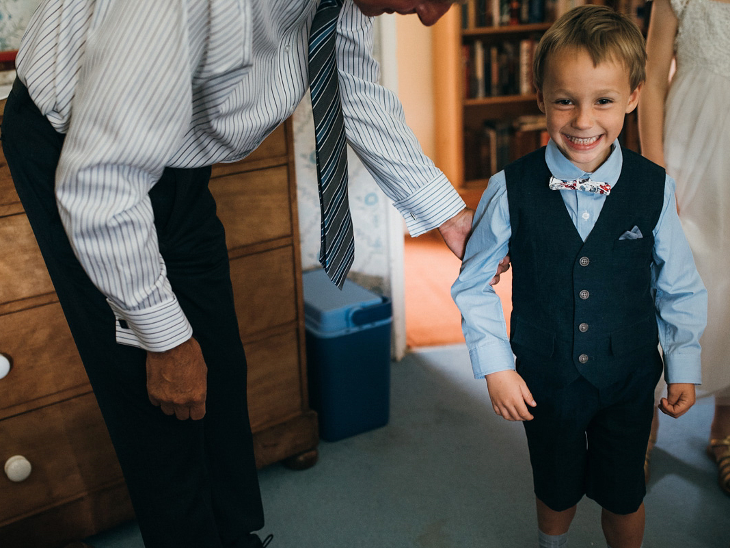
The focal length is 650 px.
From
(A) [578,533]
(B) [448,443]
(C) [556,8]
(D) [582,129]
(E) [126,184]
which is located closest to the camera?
(E) [126,184]

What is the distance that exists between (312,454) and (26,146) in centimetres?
118

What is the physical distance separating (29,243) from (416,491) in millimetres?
1086

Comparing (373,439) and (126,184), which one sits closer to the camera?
(126,184)

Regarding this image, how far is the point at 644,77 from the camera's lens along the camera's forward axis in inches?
41.4

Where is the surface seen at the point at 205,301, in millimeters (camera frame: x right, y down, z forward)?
(-264, 45, 1072)

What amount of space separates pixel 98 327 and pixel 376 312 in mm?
1009

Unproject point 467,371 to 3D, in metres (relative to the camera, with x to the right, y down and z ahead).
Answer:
(0.36, 0.34, 2.30)

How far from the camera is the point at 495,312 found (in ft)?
3.66

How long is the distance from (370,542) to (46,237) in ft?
3.29

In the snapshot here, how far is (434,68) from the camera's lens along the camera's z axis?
3728mm

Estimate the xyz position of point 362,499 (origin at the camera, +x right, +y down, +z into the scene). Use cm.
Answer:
(-1, 58, 166)

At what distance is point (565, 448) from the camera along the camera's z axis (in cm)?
115

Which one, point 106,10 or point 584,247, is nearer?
point 106,10

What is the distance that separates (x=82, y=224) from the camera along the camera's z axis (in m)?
0.78

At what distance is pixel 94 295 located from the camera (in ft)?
3.09

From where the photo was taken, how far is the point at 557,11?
3.54 metres

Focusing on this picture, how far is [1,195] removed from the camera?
1.25 metres

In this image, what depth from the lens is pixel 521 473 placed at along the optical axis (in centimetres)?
172

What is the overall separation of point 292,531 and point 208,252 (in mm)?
821

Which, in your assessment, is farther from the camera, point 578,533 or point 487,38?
point 487,38

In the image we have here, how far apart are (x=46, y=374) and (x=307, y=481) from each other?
731 mm

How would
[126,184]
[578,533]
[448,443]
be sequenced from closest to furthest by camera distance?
[126,184] → [578,533] → [448,443]
